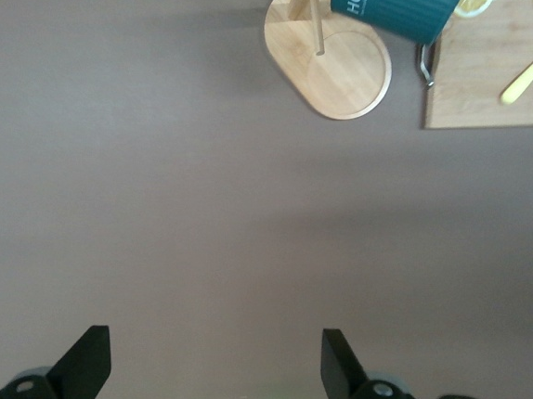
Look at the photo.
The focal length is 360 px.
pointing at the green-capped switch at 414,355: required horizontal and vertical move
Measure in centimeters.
The camera can't see the green-capped switch from here.
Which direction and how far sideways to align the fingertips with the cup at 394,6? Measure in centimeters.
13.6cm right
